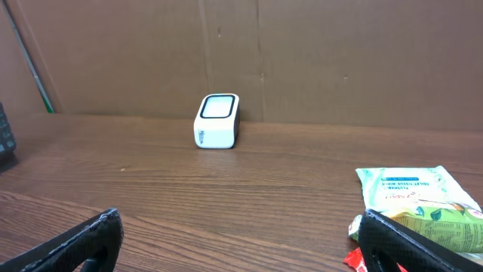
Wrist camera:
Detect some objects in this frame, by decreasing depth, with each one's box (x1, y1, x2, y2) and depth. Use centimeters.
- white cube device: [194, 94, 240, 149]; 52.0 cm
- green wet wipes pack: [356, 166, 483, 253]; 26.7 cm

